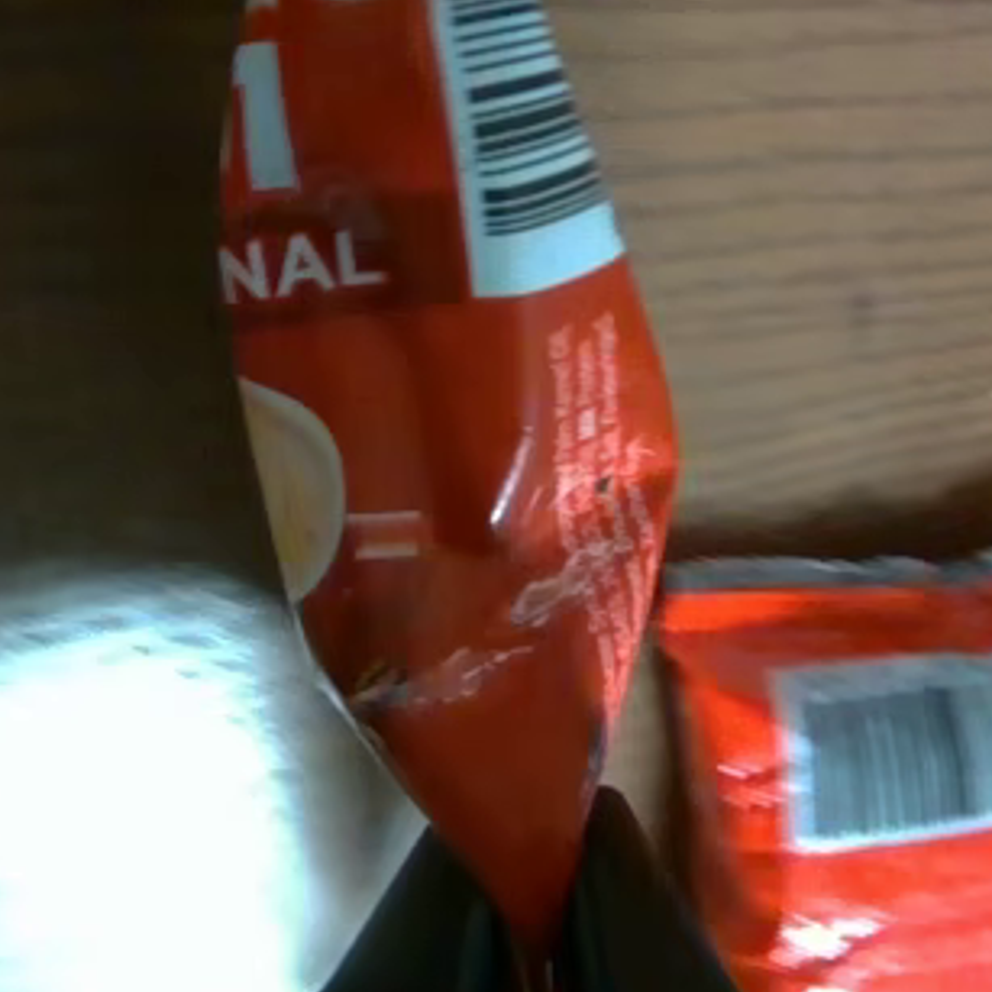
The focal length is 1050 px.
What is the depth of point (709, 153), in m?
0.112
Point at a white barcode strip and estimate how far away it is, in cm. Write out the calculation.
Pixel: (938, 744)
Opposite edges: (924, 656), (947, 835)
Apparent size = sqrt((947 - 924)^2 + (835 - 656)^2) = 180 px
Actual size ≈ 2.2 cm
Depth = focal length * actual size / apparent size = 1050 * 2.2 / 180 = 12.8 cm
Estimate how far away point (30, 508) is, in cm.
9.1
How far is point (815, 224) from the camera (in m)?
0.124
